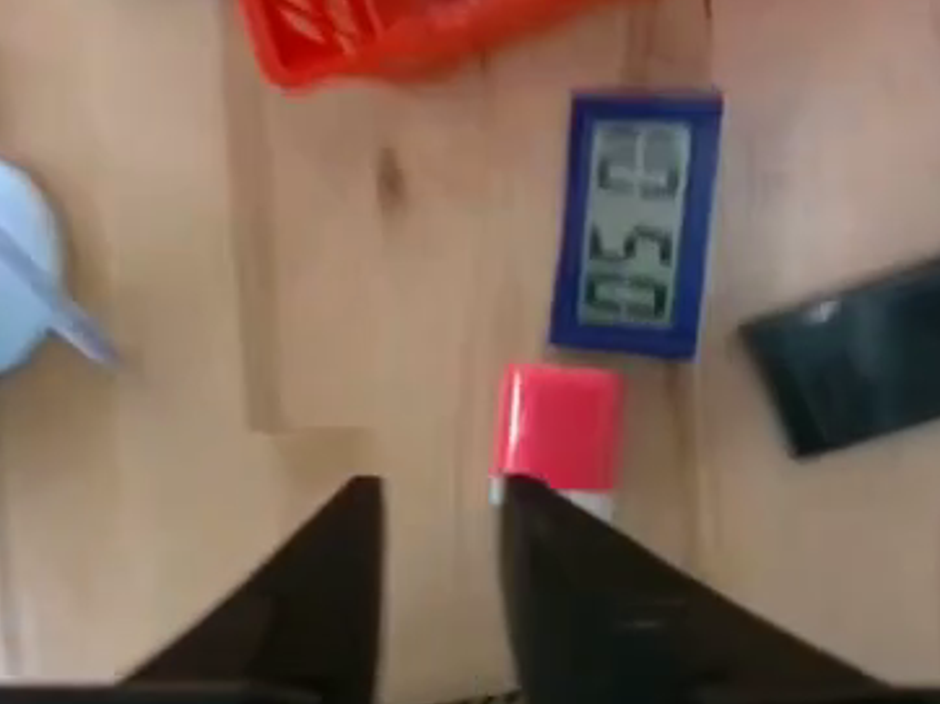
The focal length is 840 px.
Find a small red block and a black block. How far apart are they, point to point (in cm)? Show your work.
Small red block: at (556, 435), depth ~ 19.3 cm
Black block: at (917, 339), depth ~ 18.2 cm
Gap in the image plane ~ 7.9 cm
Depth gap = 19.3 - 18.2 = 1.1 cm
Total distance = sqrt(gap in the image plane**2 + depth gap**2) = sqrt(7.9**2 + 1.1**2) = 8.0 cm
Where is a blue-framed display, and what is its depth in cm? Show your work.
Pixel: (640, 224)
Edge pixels: (623, 350), (647, 92)
Apparent size = sqrt((647 - 623)**2 + (350 - 92)**2) = 259 px
Physical size ~ 6.1 cm
Depth = focal length * physical size / apparent size = 840 * 6.1 / 259 = 19.8 cm
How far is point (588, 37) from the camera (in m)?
0.212
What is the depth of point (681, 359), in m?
0.196
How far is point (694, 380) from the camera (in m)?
0.210
